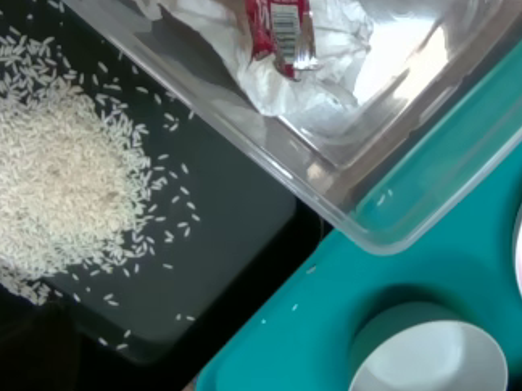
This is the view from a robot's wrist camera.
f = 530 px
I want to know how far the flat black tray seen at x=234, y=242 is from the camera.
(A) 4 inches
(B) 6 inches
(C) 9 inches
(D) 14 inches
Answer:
(D) 14 inches
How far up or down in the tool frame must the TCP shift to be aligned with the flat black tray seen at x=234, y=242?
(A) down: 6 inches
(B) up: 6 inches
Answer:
(A) down: 6 inches
